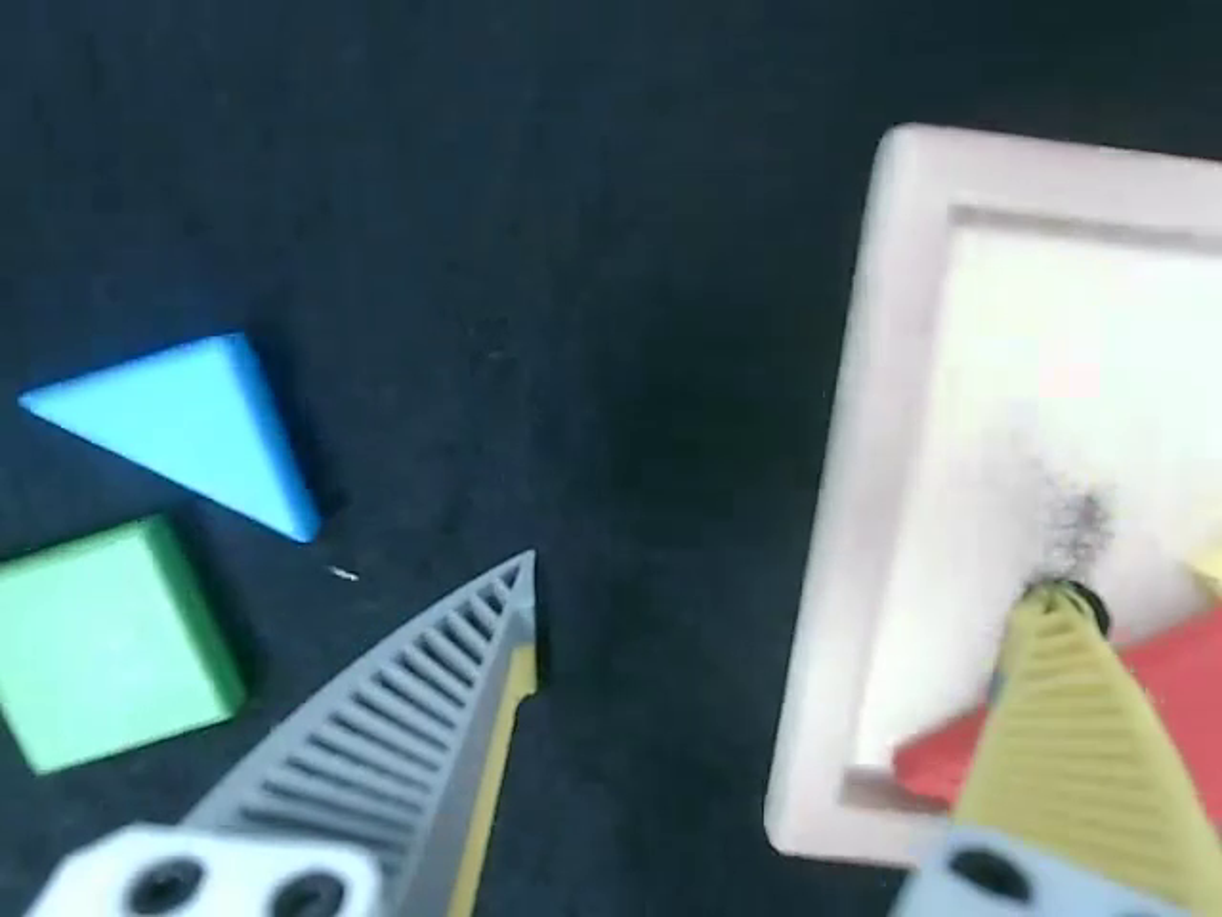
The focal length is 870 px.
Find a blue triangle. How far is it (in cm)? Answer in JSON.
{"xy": [180, 430], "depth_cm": 13.3}
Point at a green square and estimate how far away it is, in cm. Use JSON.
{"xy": [107, 640], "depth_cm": 14.0}
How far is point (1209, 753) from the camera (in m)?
0.142
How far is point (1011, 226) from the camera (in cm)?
13.0
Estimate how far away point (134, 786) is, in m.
0.155
